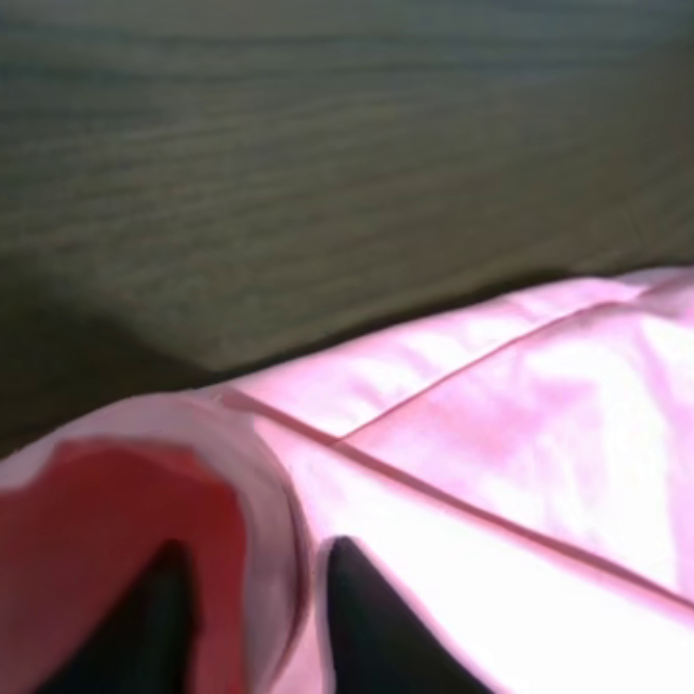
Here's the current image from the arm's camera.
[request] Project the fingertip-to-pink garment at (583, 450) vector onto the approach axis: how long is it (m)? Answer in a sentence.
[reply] The remaining forward travel before the fingers are even with the pink garment is 0.075 metres.
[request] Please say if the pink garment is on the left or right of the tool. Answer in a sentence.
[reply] With respect to the fingers, the pink garment is located on the right.
